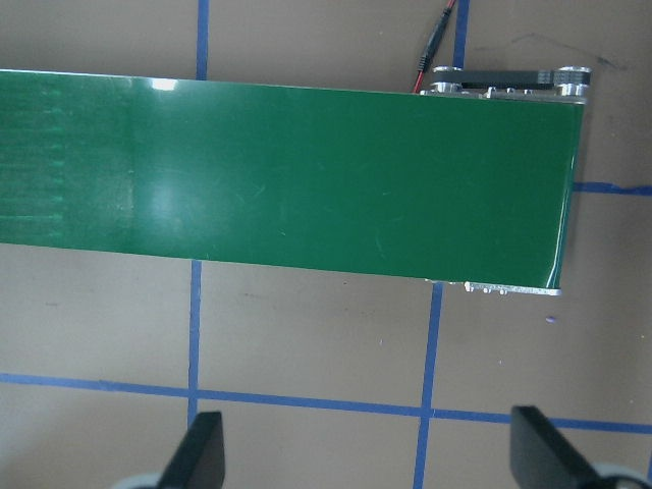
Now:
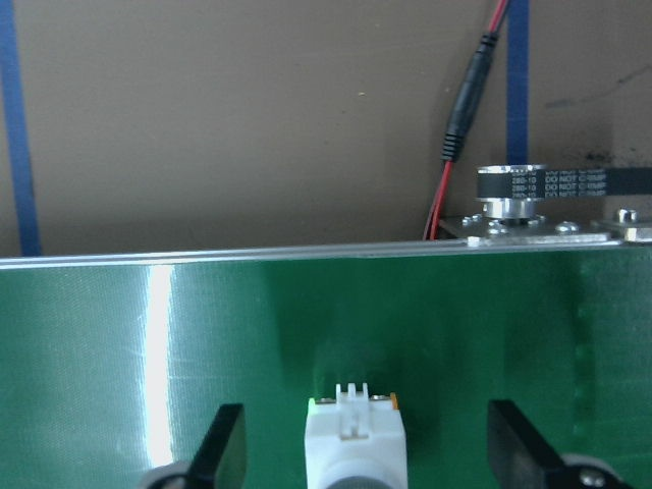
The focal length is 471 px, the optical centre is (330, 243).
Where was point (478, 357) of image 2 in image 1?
[418, 146]
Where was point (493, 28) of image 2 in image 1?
[450, 5]
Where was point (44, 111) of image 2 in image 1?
[217, 24]
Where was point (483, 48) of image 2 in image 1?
[443, 15]
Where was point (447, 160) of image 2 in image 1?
[420, 71]
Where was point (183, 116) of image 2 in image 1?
[288, 34]
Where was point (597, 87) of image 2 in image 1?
[501, 42]
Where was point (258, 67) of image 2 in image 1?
[329, 13]
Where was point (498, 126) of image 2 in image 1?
[448, 57]
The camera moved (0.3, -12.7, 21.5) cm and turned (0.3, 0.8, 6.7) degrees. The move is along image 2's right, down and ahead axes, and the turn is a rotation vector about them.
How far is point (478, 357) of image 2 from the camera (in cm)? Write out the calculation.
Match in image 1: (418, 146)
Lens distortion: small
Without the rotation = (418, 146) rotated by (-0.3, -0.8, -6.7) degrees = (399, 140)
Parallax in y = 140 - 357 = -217 px
Pixels from centre = 140 - 243 = -103 px
Depth = (focal length * move down - pixels from centre * move ahead) / parallax = (471 * (-12.7) - (-103) * 21.5) / (-217) = (-5981.7 - (-2214.5)) / (-217) = -3767.2 / (-217) = 17.4 cm
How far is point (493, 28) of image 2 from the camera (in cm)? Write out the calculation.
Match in image 1: (450, 5)
Lens distortion: small
Without the rotation = (450, 5) rotated by (-0.3, -0.8, -6.7) degrees = (414, -3)
Parallax in x = 414 - 493 = -79 px
Pixels from centre = 414 - 330 = 84 px
Depth = (focal length * move right - pixels from centre * move ahead) / parallax = (471 * 0.3 - 84 * 21.5) / (-79) = (141.3 - 1806) / (-79) = -1664.7 / (-79) = 21.1 cm
